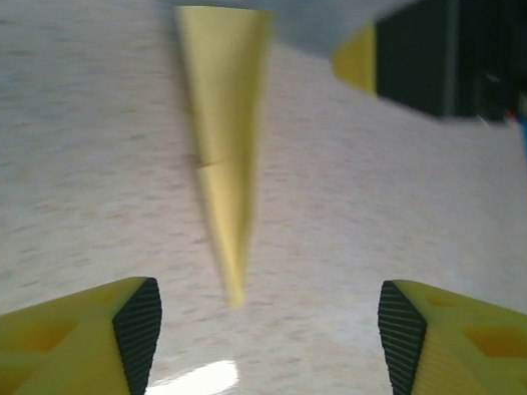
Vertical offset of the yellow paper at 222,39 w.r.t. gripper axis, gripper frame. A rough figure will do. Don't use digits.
Up: two centimetres
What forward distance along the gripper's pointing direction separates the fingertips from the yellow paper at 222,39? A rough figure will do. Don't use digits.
Twenty centimetres
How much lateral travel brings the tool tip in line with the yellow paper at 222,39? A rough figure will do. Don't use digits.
Left: three centimetres
